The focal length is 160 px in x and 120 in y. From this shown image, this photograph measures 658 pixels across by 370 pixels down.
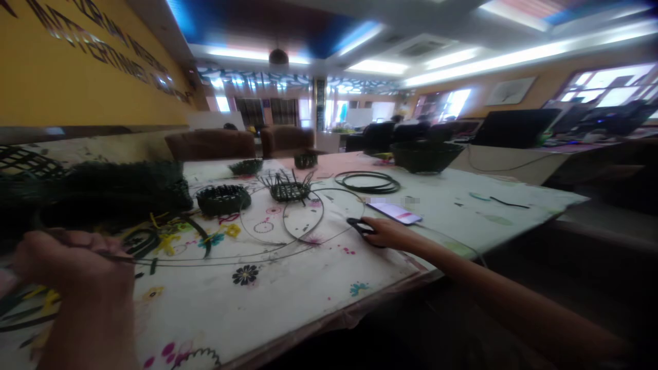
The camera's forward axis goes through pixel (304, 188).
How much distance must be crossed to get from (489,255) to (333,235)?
0.367 m

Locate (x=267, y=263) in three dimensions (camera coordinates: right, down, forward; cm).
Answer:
(-8.2, 22.0, 35.4)

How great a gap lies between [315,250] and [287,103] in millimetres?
6102

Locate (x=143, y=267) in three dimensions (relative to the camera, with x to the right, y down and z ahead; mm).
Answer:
(-353, 230, 351)

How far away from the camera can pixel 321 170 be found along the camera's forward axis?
0.971 m

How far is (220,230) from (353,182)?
61.3cm

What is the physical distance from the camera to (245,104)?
187.62 inches

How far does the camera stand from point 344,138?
142.71 inches

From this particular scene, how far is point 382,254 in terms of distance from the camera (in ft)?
1.180

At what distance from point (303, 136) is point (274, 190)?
154.9cm

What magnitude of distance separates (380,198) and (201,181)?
0.917 metres

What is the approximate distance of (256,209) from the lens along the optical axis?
56.9 centimetres

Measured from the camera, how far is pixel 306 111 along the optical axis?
530.8cm

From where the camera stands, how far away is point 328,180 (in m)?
0.807

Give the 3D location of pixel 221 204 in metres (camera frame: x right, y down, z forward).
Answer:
(-0.279, 0.073, 0.540)

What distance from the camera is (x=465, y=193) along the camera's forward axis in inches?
25.98

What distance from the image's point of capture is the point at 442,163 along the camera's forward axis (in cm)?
82.6

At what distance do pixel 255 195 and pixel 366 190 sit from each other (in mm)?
479
